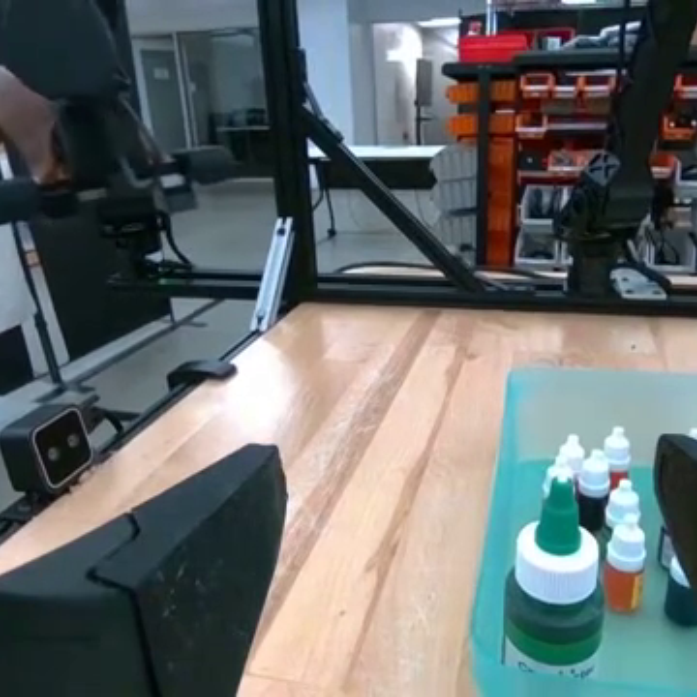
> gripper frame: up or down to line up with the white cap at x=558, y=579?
down
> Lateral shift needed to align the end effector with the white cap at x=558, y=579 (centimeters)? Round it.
right by 4 centimeters
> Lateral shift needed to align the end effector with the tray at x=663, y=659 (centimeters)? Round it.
right by 10 centimeters
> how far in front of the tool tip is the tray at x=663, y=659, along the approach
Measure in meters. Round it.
~0.12 meters
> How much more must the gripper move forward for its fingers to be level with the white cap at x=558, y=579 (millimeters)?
~73 millimeters
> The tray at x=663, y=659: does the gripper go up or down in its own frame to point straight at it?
down
